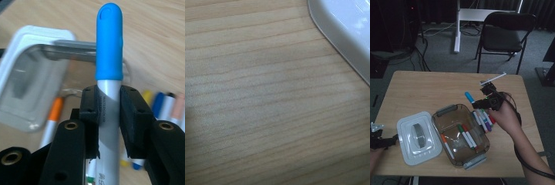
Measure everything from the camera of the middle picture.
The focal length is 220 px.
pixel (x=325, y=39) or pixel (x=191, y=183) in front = pixel (x=191, y=183)
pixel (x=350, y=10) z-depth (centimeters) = 11.1
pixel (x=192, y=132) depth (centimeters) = 9.7
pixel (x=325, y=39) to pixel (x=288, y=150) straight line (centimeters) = 6.3
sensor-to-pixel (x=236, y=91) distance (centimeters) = 10.6
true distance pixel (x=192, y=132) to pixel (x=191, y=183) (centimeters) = 2.1
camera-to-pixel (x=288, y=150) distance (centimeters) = 9.7
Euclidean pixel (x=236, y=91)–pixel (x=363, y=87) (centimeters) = 6.3
